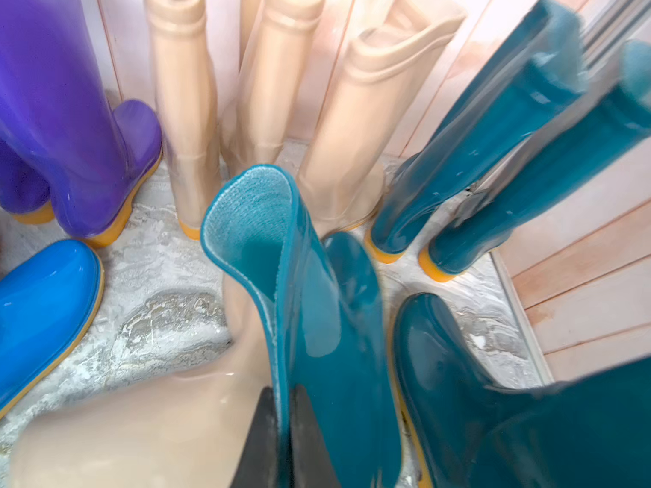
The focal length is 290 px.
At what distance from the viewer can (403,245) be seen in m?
0.420

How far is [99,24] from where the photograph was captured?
1.269 feet

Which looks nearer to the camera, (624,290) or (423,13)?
(423,13)

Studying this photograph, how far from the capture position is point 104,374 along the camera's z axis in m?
0.266

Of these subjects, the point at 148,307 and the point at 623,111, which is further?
the point at 148,307

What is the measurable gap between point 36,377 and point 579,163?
51.2 centimetres

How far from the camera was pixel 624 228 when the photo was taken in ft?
1.402

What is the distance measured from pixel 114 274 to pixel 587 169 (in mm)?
483

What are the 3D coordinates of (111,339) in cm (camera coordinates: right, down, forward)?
(-23.2, 9.7, 28.3)

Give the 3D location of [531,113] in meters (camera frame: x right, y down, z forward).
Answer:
(0.150, -0.091, 0.235)

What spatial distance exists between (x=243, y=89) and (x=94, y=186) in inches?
7.20

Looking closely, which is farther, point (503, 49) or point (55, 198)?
point (503, 49)

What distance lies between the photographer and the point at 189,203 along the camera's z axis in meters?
0.312

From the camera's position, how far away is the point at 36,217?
0.302 m

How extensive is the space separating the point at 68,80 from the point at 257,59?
0.153 m

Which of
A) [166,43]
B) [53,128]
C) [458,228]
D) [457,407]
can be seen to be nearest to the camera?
[166,43]

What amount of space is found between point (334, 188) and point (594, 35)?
45.4 centimetres

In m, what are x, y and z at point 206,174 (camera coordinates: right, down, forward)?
(-0.125, -0.067, 0.282)

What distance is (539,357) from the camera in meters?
0.491

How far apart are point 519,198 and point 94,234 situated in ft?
1.510

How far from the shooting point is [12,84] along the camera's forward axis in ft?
0.530

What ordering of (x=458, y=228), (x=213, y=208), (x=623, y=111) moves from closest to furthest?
(x=213, y=208) → (x=623, y=111) → (x=458, y=228)

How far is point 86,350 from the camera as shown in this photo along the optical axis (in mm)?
270
